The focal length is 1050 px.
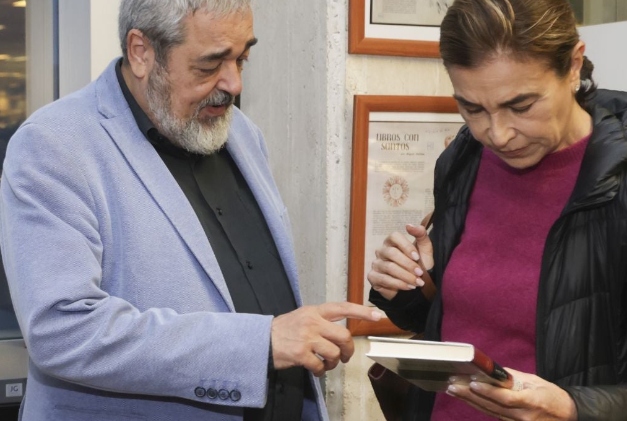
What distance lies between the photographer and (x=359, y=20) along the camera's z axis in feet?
8.59

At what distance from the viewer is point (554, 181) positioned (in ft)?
5.92

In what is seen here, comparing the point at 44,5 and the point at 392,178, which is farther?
the point at 44,5

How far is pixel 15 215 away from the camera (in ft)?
5.56

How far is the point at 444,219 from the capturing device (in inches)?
78.2

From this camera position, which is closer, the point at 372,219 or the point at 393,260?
the point at 393,260

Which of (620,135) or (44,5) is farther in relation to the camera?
(44,5)

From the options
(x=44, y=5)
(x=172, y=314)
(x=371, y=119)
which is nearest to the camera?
(x=172, y=314)

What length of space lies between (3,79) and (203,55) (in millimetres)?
1531

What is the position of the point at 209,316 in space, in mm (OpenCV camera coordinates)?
(-170, 174, 1715)

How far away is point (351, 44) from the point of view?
2.62 m

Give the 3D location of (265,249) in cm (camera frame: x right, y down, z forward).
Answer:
(-9, 7, 200)

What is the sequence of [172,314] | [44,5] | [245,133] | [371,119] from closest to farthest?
[172,314], [245,133], [371,119], [44,5]

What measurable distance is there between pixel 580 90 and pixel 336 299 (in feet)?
3.35

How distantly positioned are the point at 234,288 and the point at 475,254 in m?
0.43

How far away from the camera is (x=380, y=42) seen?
265cm

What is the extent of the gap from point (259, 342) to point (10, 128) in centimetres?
172

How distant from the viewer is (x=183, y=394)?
1.70 metres

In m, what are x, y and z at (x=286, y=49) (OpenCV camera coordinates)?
(-0.07, -0.43, 2.82)

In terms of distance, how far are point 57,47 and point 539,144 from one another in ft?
6.24

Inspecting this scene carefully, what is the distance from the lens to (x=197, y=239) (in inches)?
71.3

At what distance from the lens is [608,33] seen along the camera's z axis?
2803mm

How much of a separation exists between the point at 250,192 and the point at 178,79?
318 mm
